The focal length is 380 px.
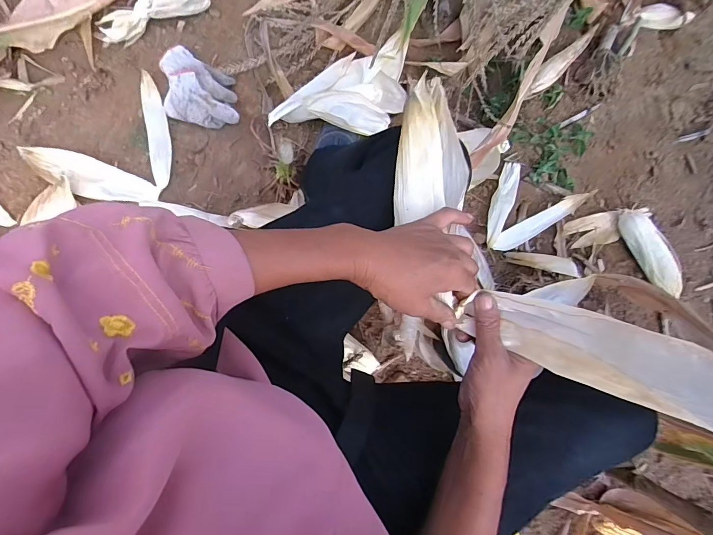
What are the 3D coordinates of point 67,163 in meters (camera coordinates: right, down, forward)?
(-0.551, -0.199, 0.729)

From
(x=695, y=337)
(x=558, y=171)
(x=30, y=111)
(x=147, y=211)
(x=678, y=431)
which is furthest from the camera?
(x=558, y=171)

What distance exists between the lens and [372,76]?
772 millimetres

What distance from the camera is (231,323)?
339mm

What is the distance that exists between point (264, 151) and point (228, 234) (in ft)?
1.931

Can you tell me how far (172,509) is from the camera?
156mm

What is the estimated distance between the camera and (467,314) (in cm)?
36.2

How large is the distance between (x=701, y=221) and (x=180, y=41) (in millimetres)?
1269

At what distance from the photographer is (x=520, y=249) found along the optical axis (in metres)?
0.873

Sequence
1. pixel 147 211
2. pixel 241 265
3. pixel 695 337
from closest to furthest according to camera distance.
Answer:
pixel 147 211
pixel 241 265
pixel 695 337

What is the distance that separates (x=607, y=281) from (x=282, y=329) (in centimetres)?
85.1

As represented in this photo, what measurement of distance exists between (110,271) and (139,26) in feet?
2.574

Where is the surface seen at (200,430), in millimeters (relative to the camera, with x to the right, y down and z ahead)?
(-76, 80, 187)

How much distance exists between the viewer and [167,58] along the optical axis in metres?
0.750

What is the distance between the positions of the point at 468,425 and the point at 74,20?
97.6 centimetres

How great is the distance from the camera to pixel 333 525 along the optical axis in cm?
22.2

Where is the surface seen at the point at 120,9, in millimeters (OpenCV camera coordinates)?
(-469, -512, 759)

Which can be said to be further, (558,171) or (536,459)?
(558,171)

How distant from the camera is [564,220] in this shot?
88.1cm

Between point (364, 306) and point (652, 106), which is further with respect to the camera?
point (652, 106)

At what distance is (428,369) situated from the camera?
0.814m

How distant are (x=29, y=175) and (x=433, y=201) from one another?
0.795 m

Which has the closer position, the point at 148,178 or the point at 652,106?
the point at 148,178
